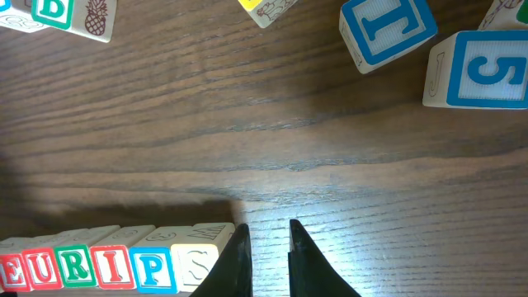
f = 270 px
* **the cube seen at (109, 251) distance (gripper tips):** 4.9 inches
* **the block seen at (477, 75) range from camera:** 4.2 inches
* **the block seen at (477, 75) sideways correction:** Right 3.4 inches
* **TCP vertical move in camera frame for the block seen at (477, 75):** Up
